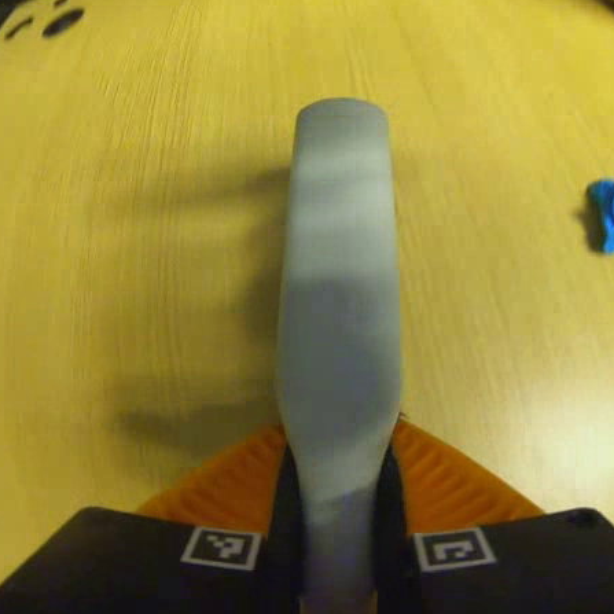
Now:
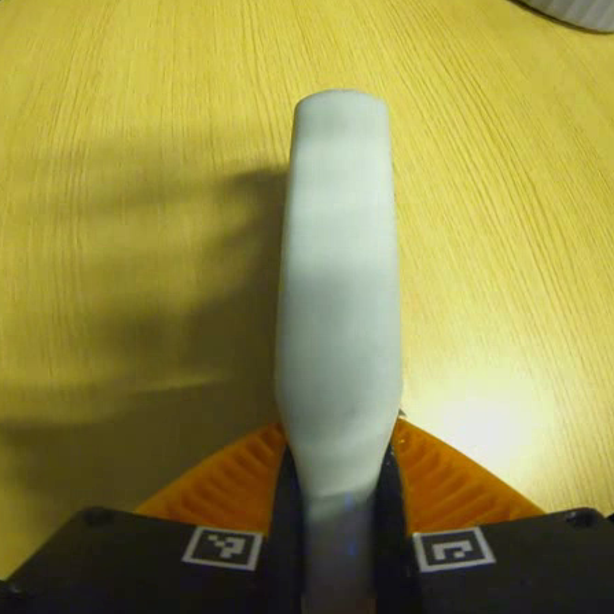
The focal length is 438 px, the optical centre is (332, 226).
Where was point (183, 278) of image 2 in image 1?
hidden
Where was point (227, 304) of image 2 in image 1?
hidden
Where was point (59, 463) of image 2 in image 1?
hidden
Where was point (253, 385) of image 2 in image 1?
hidden
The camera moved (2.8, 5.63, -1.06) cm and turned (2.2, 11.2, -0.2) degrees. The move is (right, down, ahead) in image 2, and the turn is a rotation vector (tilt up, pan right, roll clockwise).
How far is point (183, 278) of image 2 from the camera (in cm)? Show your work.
Match in image 1: hidden, so can't triangulate
Depth ≈ 20.8 cm
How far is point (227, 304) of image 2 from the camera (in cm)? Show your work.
Match in image 1: hidden, so can't triangulate
Depth ≈ 20.5 cm
